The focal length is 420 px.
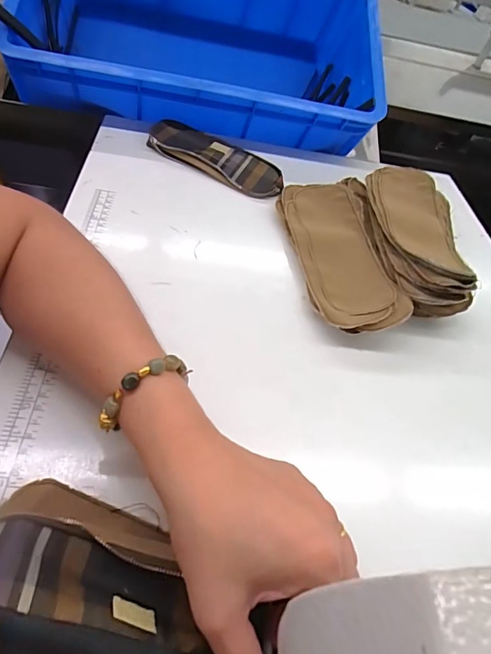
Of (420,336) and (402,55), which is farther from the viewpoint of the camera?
(402,55)

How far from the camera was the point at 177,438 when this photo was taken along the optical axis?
24.5 centimetres

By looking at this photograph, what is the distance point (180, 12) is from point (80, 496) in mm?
834

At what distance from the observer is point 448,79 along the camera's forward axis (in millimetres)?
877

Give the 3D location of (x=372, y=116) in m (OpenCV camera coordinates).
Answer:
(0.176, -0.294, 0.548)

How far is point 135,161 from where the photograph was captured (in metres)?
0.49

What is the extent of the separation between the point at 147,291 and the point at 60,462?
15.8 centimetres

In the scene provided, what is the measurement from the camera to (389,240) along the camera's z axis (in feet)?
1.48

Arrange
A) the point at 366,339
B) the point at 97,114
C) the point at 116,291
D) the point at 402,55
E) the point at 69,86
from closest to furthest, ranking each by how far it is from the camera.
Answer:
the point at 116,291, the point at 366,339, the point at 69,86, the point at 97,114, the point at 402,55

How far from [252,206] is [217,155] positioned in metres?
0.09

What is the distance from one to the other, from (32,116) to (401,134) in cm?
157.6

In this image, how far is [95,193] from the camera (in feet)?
1.45

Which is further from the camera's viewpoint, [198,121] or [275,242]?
[198,121]

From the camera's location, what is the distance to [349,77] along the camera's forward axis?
616 millimetres

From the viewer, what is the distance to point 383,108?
54.4cm

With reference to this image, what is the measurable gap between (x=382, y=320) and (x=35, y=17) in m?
0.63

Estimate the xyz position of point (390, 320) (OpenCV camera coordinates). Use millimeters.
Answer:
(131, -10, 395)

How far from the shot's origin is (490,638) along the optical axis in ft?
0.29

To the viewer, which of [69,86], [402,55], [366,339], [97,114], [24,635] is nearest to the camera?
[24,635]

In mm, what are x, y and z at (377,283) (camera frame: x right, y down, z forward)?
(130, -47, 426)

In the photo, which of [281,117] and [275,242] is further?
[281,117]

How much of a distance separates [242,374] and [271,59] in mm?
693

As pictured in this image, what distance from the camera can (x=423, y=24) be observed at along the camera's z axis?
4.484 feet
